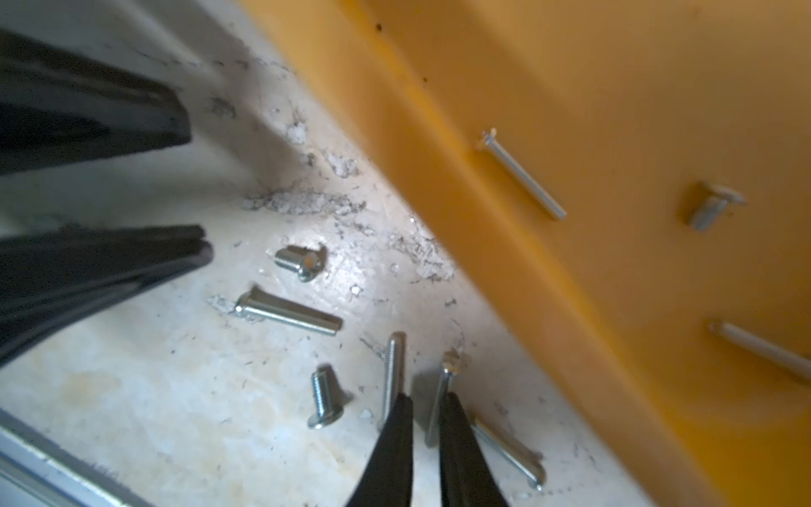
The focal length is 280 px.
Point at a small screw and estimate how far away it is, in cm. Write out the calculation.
Location: (297, 259)
Endpoints: (282, 248), (318, 273)
Apparent span = sqrt((318 - 282)**2 + (273 - 248)**2) = 44 px
True span ~ 1.4 cm
Distance from the camera = focal length * true span / apparent span = 280 * 1.4 / 44 = 8.9 cm
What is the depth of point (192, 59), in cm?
8.4
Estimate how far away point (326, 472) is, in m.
0.108
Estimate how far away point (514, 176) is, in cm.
8.4
